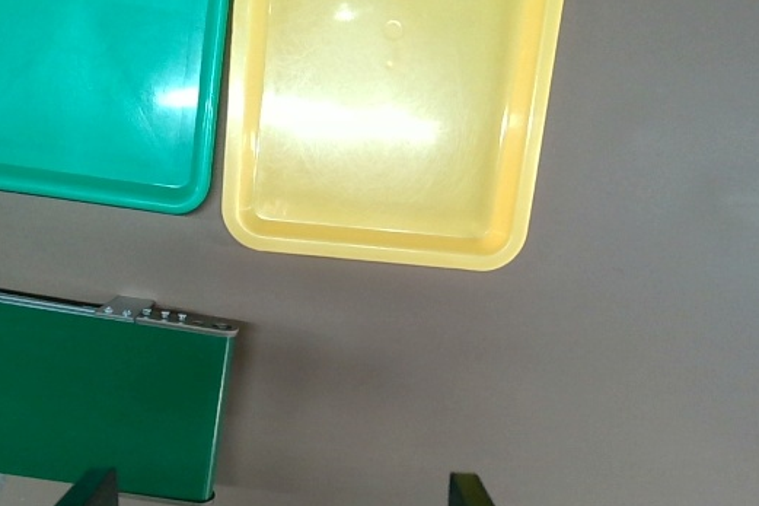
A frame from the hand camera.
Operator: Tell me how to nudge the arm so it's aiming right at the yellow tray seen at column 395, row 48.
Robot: Right by 7.4cm; up by 22.1cm
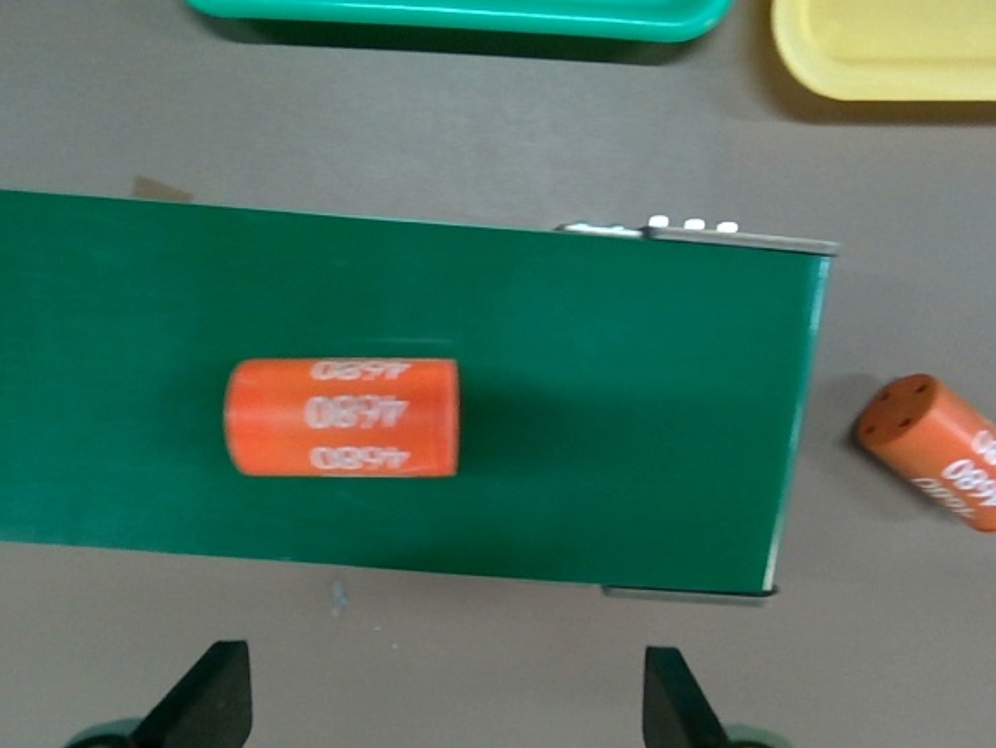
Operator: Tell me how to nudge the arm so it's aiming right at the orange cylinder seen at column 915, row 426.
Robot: Right by 21.0cm; up by 3.9cm
